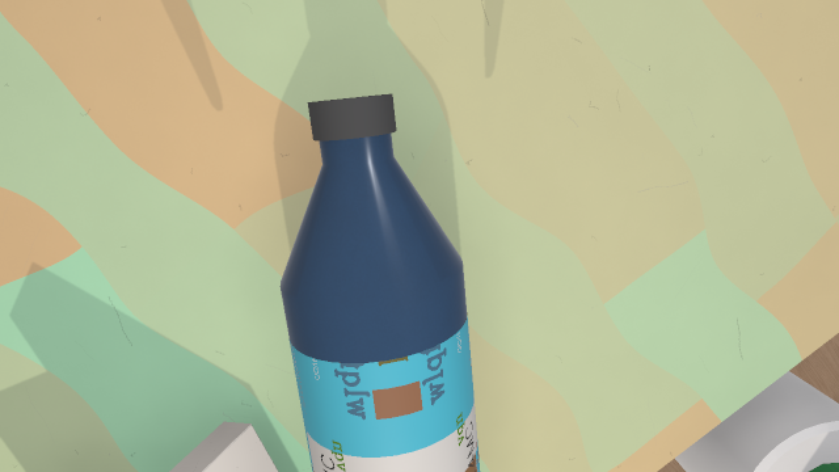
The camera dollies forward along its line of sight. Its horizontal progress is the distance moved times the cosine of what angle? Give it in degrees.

74

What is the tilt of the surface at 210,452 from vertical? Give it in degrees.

0

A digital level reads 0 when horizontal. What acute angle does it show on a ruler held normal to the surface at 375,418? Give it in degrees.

83

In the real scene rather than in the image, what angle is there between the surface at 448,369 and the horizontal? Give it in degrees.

42

